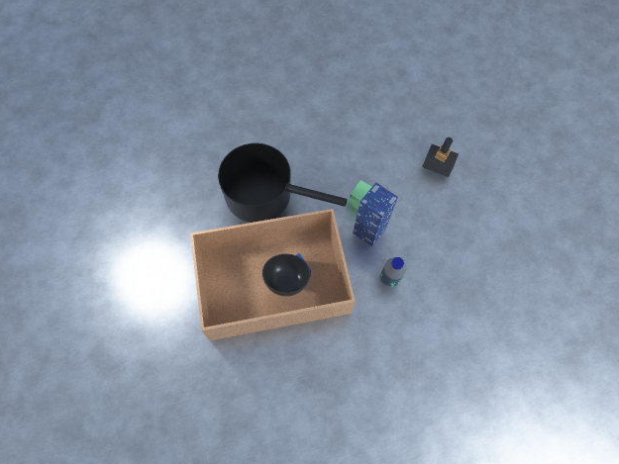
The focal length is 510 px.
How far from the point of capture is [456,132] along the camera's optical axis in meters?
1.615

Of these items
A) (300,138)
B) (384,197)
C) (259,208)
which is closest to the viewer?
(384,197)

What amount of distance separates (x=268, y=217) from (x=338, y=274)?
255 millimetres

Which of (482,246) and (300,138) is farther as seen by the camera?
(300,138)

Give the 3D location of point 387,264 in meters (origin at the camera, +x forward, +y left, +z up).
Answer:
(1.331, -0.203, -0.085)

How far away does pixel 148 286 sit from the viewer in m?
1.399

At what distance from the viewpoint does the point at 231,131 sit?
1.602m

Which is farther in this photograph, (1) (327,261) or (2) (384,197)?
(1) (327,261)

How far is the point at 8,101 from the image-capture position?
5.355 ft

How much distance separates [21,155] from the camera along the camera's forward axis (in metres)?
1.555

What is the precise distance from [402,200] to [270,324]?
0.539 meters

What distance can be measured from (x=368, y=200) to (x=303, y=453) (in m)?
0.638

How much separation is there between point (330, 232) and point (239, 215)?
0.863 feet

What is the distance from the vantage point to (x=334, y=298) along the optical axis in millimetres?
1392

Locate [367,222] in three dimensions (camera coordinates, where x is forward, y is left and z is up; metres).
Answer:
(1.348, -0.154, 0.026)

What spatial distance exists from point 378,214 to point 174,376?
0.660 metres

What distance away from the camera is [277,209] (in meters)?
1.445

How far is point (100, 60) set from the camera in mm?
1703

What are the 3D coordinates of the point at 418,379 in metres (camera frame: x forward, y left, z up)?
(1.313, -0.279, -0.378)

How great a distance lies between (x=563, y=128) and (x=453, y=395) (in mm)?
927

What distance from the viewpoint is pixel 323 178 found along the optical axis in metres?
1.541

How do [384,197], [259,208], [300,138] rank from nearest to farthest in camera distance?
[384,197] → [259,208] → [300,138]
